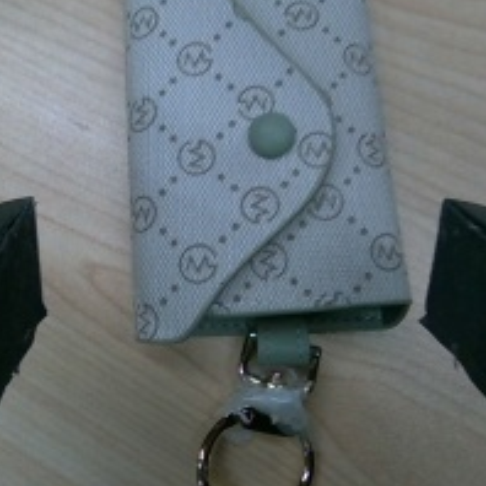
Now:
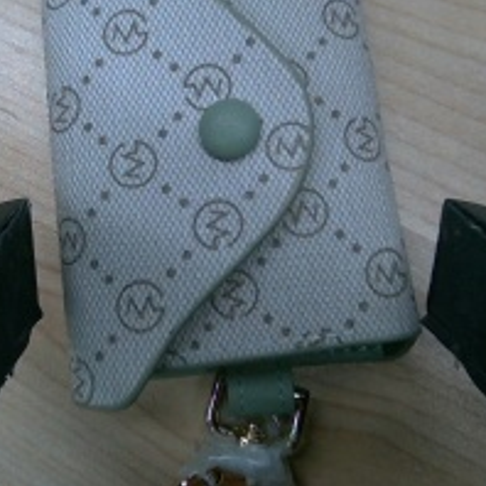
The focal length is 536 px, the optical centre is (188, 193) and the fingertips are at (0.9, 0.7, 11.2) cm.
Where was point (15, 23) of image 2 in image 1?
[90, 56]
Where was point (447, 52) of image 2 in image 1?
[432, 81]
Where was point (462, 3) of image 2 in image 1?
[443, 43]
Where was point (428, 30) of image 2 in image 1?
[417, 64]
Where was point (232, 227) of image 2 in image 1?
[270, 208]
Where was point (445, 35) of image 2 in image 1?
[430, 68]
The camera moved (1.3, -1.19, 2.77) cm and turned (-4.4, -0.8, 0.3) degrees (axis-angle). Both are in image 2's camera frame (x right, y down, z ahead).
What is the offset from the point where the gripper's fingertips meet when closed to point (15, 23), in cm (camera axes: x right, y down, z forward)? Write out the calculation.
Same point in image 1: (90, 56)
Lens distortion: small
Corrected for the turn = (90, 56) rotated by (4.4, 0.8, -0.3) degrees = (95, 12)
Disparity in x = 95 - 15 = 80 px
Pixels from centre = 95 - 188 = -93 px
Depth = (focal length * move right - pixels from centre * move ahead) / disparity = (536 * 1.3 - (-93) * 2.77) / 80 = (696.8 - (-257.61)) / 80 = 954.41 / 80 = 11.9 cm
Right of the camera = (x - centre x) * depth / focal length = (15 - 188) * 11.9 / 536 = -3.8 cm
Down from the camera = (y - centre y) * depth / focal length = (23 - 193) * 11.9 / 536 = -3.8 cm
Offset = (right, down, depth) - fingertips = (-3.8, -3.8, 11.9) - (0.9, 0.7, 11.2) = (-4.7, -4.5, 0.7) cm
Would closing now pinch that exact spot? no
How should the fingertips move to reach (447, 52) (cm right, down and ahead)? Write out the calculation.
Same point in image 1: (432, 81)
Lens distortion: small
Corrected for the turn = (432, 81) rotated by (4.4, 0.8, -0.3) degrees = (445, 35)
Disparity in y = 35 - 52 = -17 px
Pixels from centre = 35 - 193 = -158 px
Depth = (focal length * move down - pixels from centre * move ahead) / disparity = (536 * (-1.19) - (-158) * 2.77) / (-17) = (-637.84 - (-437.66)) / (-17) = -200.18 / (-17) = 11.8 cm
Right of the camera = (x - centre x) * depth / focal length = (447 - 188) * 11.8 / 536 = 5.7 cm
Down from the camera = (y - centre y) * depth / focal length = (52 - 193) * 11.8 / 536 = -3.1 cm
Offset = (right, down, depth) - fingertips = (5.7, -3.1, 11.8) - (0.9, 0.7, 11.2) = (4.8, -3.8, 0.6) cm
Would closing now pinch that exact spot? no
